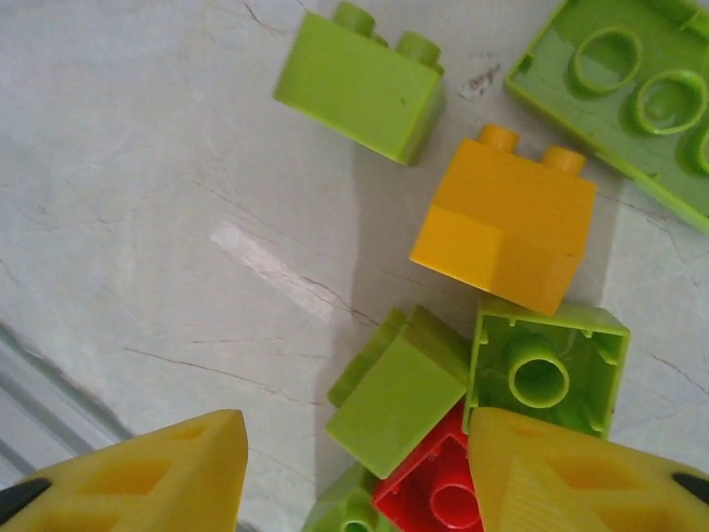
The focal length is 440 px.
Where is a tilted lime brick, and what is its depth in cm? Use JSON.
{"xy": [393, 403], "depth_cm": 9.9}
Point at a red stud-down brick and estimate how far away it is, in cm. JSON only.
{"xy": [427, 488], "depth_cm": 11.4}
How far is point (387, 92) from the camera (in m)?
0.09
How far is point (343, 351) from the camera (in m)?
0.14
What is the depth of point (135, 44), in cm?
13.6
